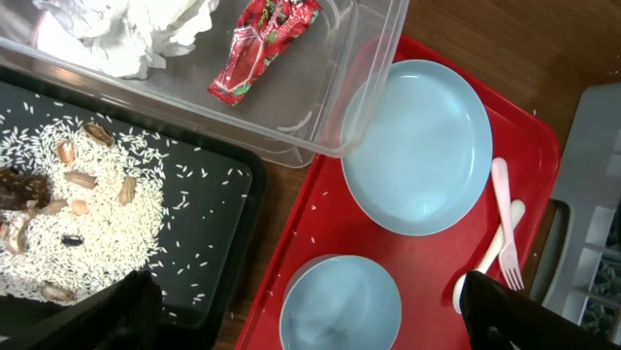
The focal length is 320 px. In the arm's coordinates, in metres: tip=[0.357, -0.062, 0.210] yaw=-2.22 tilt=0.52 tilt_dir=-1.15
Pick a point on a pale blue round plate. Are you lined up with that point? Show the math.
Pale blue round plate: at (417, 146)
Spot straight below the gripper: (251, 209)
Gap right in the image ≈ 0.181 m
Gap up in the image ≈ 0.066 m
Image right, in the arm's axes = (cos(yaw), sin(yaw)) = (cos(-2.22), sin(-2.22)) = (-0.605, -0.797)
Image up, in the arm's axes = (-sin(yaw), cos(yaw)) = (0.797, -0.605)
Move = gap right × image right + gap up × image up = 0.181 × (-0.605, -0.797) + 0.066 × (0.797, -0.605) = (-0.057, -0.184) m
New position = tip + move = (0.357, -0.062) + (-0.057, -0.184) = (0.300, -0.246) m
Distance to move = √((-0.057)² + (-0.184)²) = 0.193 m
Lined up (within 0.02 m)? 0.193 ≥ 0.02, so no
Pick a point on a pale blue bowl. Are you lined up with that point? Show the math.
Pale blue bowl: at (339, 306)
Spot straight below the gripper: (251, 209)
Gap right in the image ≈ 0.093 m
Gap up in the image ≈ -0.105 m
Image right, in the arm's axes = (cos(yaw), sin(yaw)) = (cos(-2.22), sin(-2.22)) = (-0.605, -0.797)
Image up, in the arm's axes = (-sin(yaw), cos(yaw)) = (0.797, -0.605)
Move = gap right × image right + gap up × image up = 0.093 × (-0.605, -0.797) + (-0.105) × (0.797, -0.605) = (-0.140, -0.011) m
New position = tip + move = (0.357, -0.062) + (-0.140, -0.011) = (0.217, -0.073) m
Distance to move = √((-0.140)² + (-0.011)²) = 0.140 m
Lined up (within 0.02 m)? 0.140 ≥ 0.02, so no
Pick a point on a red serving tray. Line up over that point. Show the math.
Red serving tray: at (426, 262)
Spot straight below the gripper: (251, 209)
Gap right in the image ≈ 0.199 m
Gap up in the image ≈ -0.067 m
Image right, in the arm's axes = (cos(yaw), sin(yaw)) = (cos(-2.22), sin(-2.22)) = (-0.605, -0.797)
Image up, in the arm's axes = (-sin(yaw), cos(yaw)) = (0.797, -0.605)
Move = gap right × image right + gap up × image up = 0.199 × (-0.605, -0.797) + (-0.067) × (0.797, -0.605) = (-0.174, -0.118) m
New position = tip + move = (0.357, -0.062) + (-0.174, -0.118) = (0.183, -0.180) m
Distance to move = √((-0.174)² + (-0.118)²) = 0.210 m
Lined up before moving (within 0.02 m)? 0.210 ≥ 0.02, so no
